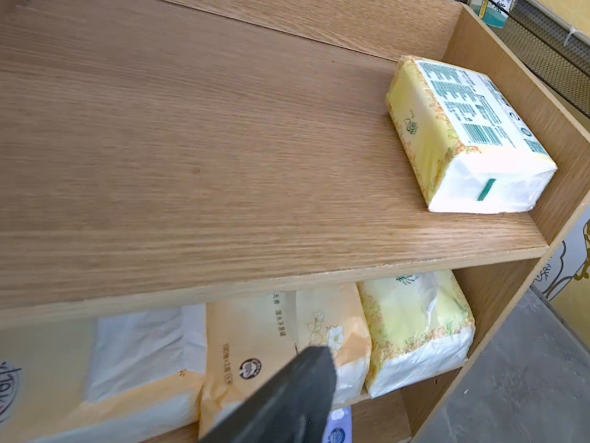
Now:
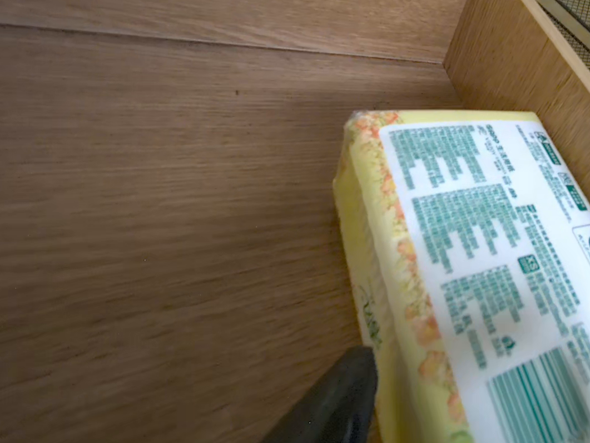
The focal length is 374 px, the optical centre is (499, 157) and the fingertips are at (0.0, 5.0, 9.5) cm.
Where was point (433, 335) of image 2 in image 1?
[441, 110]
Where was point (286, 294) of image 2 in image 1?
[367, 131]
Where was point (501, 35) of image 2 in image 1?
[471, 47]
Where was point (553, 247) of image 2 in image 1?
[491, 107]
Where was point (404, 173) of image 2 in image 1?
[426, 73]
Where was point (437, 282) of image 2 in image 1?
[441, 100]
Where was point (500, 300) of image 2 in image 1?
[467, 110]
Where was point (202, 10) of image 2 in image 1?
[319, 22]
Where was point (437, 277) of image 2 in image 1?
[441, 99]
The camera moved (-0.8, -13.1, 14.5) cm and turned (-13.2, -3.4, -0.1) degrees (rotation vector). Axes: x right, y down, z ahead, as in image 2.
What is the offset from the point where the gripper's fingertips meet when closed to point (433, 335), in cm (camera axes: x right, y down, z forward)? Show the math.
Match in image 1: (441, 110)
Lens distortion: small
With the camera's turn undone = (441, 110) rotated by (13.2, 3.4, 0.1) degrees = (461, 19)
Parallax in y = 19 - 335 = -316 px
Pixels from centre = 19 - 157 = -138 px
Depth = (focal length * move down - pixels from centre * move ahead) / parallax = (374 * (-13.1) - (-138) * 14.5) / (-316) = (-4899.4 - (-2001)) / (-316) = -2898.4 / (-316) = 9.2 cm
Right of the camera: about -1.6 cm
Down from the camera: about 4.1 cm
Offset = (right, down, depth) - fingertips = (-1.6, 4.1, 9.2) - (0.0, 5.0, 9.5) = (-1.6, -0.9, -0.3) cm
Between the fingers? maybe
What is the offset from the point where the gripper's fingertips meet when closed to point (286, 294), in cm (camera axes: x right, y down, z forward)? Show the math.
Match in image 1: (367, 131)
Lens distortion: small
With the camera's turn undone = (367, 131) rotated by (13.2, 3.4, 0.1) degrees = (387, 43)
Parallax in y = 43 - 294 = -251 px
Pixels from centre = 43 - 157 = -114 px
Depth = (focal length * move down - pixels from centre * move ahead) / parallax = (374 * (-13.1) - (-114) * 14.5) / (-251) = (-4899.4 - (-1653)) / (-251) = -3246.4 / (-251) = 12.9 cm
Right of the camera: about -7.4 cm
Down from the camera: about 4.4 cm
Offset = (right, down, depth) - fingertips = (-7.4, 4.4, 12.9) - (0.0, 5.0, 9.5) = (-7.4, -0.6, 3.4) cm
Between the fingers? no
